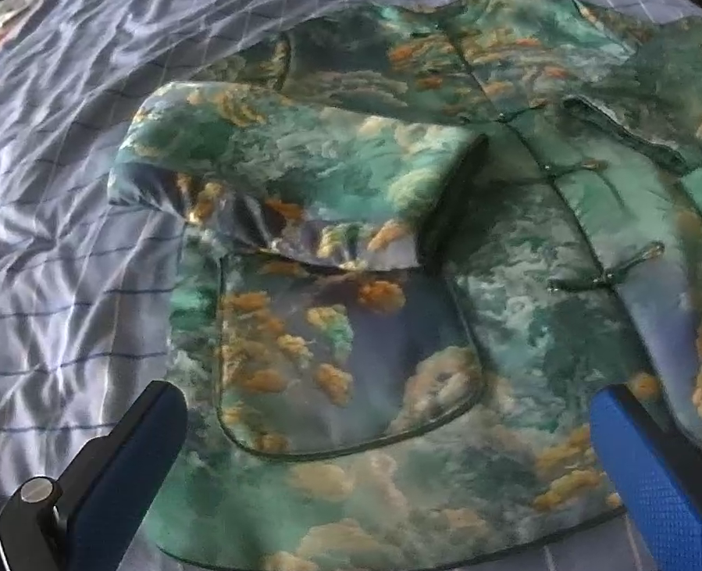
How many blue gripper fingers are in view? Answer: There are two blue gripper fingers.
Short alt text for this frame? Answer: Patterned garment laid out on a bed
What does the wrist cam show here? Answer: A green cloud-patterned jacket with dark piping lies on a wrinkled, light-coloured sheet with blue lines, with one sleeve folded over its front and two blue gripper fingers at the bottom.
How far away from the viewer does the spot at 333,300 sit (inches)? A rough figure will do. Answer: Roughly 11 in from the viewpoint.
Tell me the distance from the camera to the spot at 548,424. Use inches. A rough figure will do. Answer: Its depth is about 9 in.
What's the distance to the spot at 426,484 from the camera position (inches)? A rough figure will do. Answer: Approximately 8 in.
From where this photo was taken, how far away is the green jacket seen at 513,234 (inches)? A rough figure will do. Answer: 11 in.
